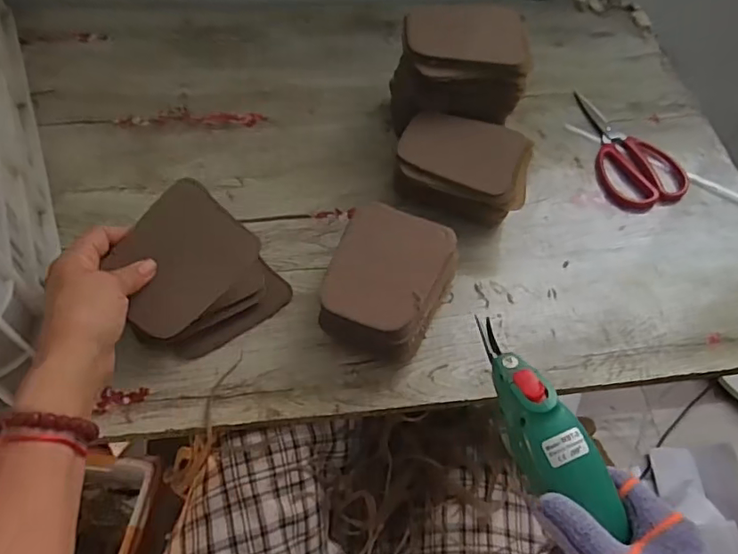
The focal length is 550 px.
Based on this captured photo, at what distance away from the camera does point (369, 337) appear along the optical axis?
460 millimetres

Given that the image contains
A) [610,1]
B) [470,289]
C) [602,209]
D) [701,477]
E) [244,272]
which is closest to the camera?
[244,272]

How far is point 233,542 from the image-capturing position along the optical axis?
0.432 m

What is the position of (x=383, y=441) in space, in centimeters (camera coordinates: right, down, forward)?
(1.4, 15.7, 52.5)

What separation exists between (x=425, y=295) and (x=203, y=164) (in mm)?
323

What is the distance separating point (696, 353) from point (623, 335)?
0.240ft

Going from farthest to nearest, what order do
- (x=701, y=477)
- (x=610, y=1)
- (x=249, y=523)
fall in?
(x=701, y=477), (x=610, y=1), (x=249, y=523)

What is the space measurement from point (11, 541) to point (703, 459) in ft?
3.629

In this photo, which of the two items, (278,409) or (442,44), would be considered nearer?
(278,409)

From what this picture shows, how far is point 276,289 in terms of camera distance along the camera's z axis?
21.03 inches

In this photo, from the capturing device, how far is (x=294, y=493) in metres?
0.465

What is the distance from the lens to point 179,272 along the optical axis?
45.6 centimetres

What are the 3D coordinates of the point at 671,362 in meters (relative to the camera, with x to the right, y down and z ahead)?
(0.291, 0.083, 0.518)

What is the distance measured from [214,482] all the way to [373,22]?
65.6 cm

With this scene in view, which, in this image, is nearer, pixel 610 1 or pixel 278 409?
pixel 278 409

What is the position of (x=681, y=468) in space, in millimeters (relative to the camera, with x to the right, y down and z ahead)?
(579, 353, 996)

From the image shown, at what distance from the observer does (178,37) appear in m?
0.759

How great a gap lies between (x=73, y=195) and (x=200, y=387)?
0.270m

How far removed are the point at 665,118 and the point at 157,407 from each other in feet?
2.258

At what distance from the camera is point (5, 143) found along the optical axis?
0.525 metres

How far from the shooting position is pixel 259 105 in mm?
695

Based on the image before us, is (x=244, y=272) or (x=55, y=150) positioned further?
(x=55, y=150)

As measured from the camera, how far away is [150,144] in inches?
25.36
